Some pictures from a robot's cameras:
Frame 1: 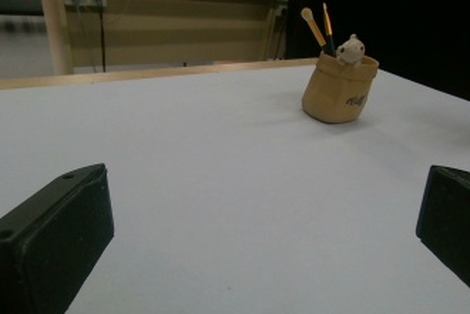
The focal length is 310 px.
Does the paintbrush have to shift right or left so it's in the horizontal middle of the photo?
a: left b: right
a
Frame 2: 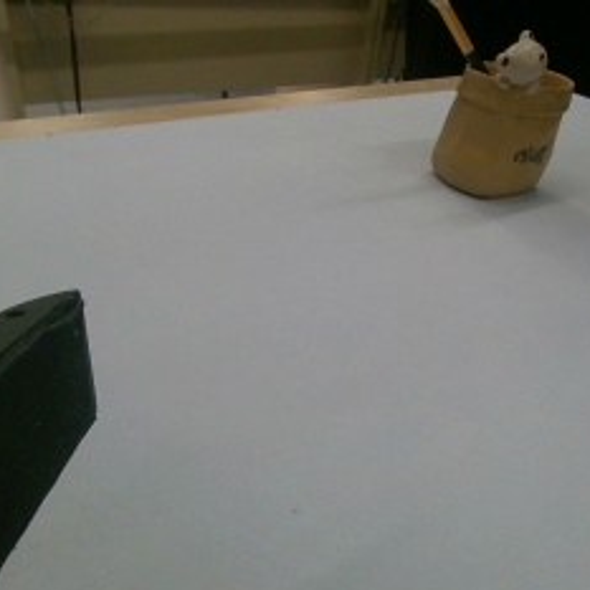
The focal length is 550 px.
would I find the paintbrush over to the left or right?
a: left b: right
b
